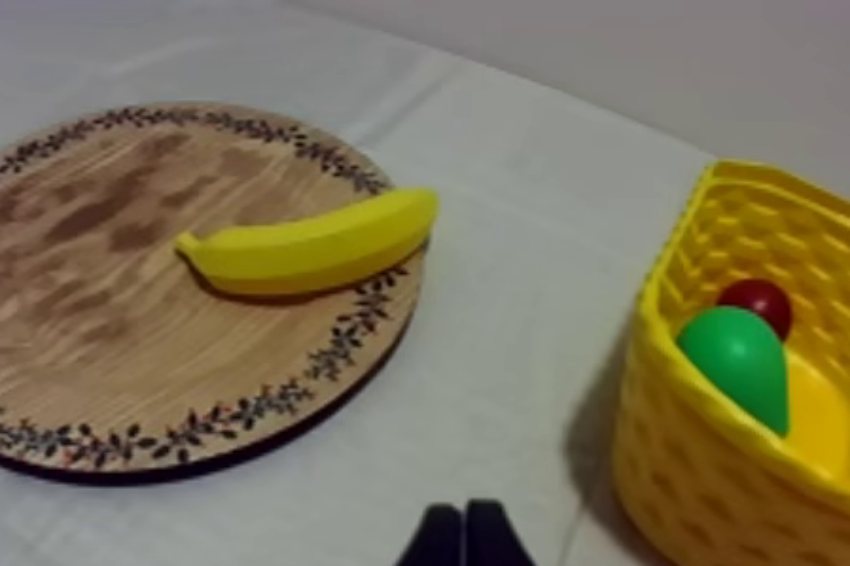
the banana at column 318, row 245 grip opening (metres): 0.04
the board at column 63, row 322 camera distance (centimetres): 32
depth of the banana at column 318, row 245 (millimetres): 343
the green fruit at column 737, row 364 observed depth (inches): 13
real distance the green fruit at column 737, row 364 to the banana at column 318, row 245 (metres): 0.21
